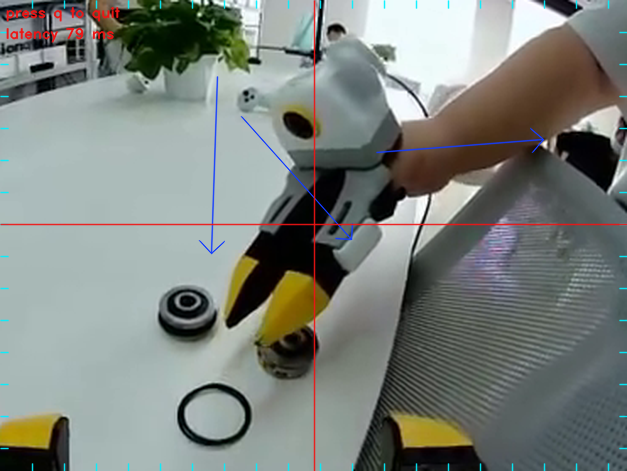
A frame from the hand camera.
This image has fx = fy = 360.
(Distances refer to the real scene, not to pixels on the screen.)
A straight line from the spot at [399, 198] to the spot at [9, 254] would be 14.4 inches long.
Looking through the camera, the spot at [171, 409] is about 7.6 inches away.
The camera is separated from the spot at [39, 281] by 9.7 inches.
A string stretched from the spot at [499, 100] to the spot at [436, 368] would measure 8.9 inches.
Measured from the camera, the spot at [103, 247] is 12.1 inches away.
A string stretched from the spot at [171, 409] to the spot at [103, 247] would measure 7.6 inches.
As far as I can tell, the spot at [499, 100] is 10.4 inches from the camera.
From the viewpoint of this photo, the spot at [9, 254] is 10.3 inches away.
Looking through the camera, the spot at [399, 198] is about 10.2 inches away.
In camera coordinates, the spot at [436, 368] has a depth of 10.3 inches.
